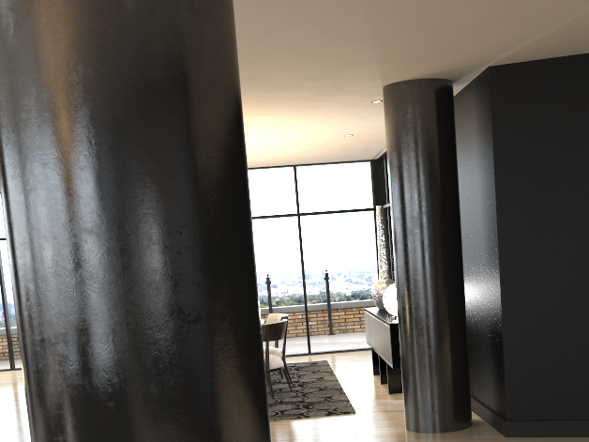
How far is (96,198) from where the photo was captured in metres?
2.81

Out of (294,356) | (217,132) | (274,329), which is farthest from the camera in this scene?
(294,356)

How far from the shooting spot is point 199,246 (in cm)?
293

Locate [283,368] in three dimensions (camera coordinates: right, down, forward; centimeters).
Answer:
(-12, 156, 874)

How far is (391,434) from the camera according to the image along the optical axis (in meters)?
6.42

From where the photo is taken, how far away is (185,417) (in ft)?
9.35

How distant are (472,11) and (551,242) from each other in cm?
200

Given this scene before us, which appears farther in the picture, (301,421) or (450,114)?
(301,421)

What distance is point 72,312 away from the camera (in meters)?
2.79

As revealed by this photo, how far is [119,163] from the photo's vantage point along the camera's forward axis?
9.30ft

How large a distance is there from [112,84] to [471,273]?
4684 millimetres

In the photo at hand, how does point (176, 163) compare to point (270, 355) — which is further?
point (270, 355)

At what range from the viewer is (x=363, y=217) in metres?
12.1

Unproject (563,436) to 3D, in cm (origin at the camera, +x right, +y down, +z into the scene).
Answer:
(199, 158, 586)

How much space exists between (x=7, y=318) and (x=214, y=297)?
11065 millimetres

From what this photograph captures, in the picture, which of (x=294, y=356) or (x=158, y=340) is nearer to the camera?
(x=158, y=340)

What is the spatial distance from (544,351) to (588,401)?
48 cm

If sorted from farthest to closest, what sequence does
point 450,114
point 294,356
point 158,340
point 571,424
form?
point 294,356 > point 450,114 > point 571,424 > point 158,340

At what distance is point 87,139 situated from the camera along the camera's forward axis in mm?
2818

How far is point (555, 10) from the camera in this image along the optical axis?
477 centimetres

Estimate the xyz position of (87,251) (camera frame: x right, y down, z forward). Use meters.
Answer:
(-0.68, 0.10, 2.80)

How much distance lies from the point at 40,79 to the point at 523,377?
4350 millimetres

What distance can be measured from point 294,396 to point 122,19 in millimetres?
6143
